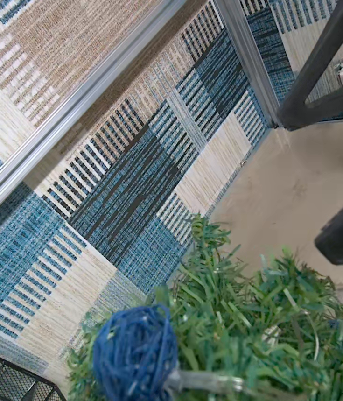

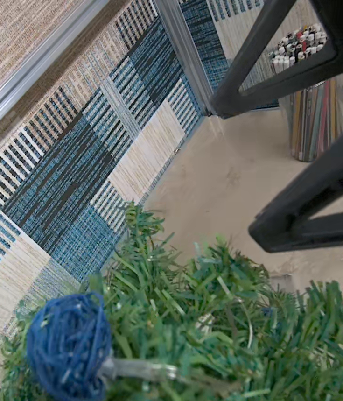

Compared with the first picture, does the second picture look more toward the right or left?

right

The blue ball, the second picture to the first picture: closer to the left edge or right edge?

right edge

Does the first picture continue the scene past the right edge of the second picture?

no

